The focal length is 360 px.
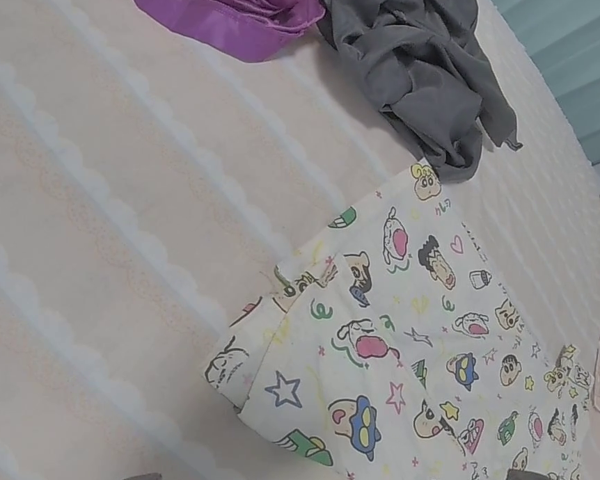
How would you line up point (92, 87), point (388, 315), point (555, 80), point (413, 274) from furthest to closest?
point (555, 80), point (413, 274), point (388, 315), point (92, 87)

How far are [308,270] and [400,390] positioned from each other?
0.13m

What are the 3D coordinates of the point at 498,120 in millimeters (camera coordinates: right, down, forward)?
(277, -181, 470)

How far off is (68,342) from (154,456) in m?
0.08

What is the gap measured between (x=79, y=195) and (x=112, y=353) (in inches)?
4.01

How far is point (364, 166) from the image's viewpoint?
14.16 inches

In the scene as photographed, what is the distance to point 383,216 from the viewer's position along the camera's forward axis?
347mm

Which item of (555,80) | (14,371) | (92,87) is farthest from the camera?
(555,80)

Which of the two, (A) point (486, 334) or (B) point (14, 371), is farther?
(A) point (486, 334)

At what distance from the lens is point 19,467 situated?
14.8 cm

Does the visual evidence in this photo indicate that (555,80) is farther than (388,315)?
Yes

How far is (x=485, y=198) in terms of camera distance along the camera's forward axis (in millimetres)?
478

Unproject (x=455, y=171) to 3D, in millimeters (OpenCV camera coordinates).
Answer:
(178, -84, 400)

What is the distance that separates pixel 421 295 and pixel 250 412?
8.27 inches

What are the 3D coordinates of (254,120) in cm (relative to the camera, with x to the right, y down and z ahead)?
(-3.9, -10.2, 30.8)

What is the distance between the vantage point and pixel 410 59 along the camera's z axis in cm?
36.8

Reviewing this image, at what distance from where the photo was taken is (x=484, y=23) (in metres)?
0.81

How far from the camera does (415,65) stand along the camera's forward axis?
1.225 feet

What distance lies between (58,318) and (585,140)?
6.049ft

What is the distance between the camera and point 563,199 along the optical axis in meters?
0.70

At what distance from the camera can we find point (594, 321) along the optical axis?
24.07 inches

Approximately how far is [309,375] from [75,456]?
157mm
